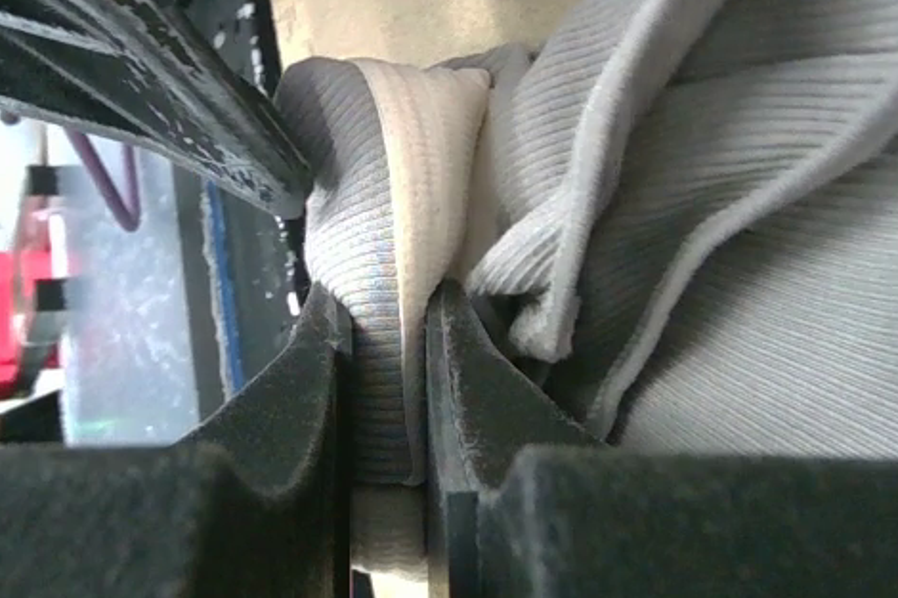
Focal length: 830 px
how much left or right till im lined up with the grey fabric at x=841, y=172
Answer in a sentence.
The side-to-side move that centers the gripper on the grey fabric at x=841, y=172 is 55 mm to the right.
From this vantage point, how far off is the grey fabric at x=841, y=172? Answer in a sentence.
The distance from the camera to the grey fabric at x=841, y=172 comes out to 101 mm.
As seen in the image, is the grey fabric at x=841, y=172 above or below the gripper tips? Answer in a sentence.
In the image, the grey fabric at x=841, y=172 is above the gripper tips.
